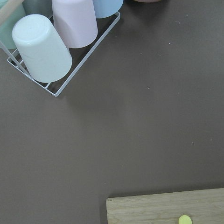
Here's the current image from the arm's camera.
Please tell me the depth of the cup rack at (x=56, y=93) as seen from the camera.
About 43.0 centimetres.
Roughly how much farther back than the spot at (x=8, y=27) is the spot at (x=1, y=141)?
About 9.3 centimetres.
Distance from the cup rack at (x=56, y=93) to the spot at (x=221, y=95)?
About 33.0 centimetres.
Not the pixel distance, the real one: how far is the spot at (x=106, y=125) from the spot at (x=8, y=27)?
About 23.7 centimetres.
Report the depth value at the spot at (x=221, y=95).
About 44.3 centimetres.
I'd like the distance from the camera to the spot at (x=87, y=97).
About 44.0 centimetres.
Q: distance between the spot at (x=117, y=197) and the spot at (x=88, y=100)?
About 19.2 centimetres.
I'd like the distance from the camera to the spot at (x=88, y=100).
About 43.8 centimetres.
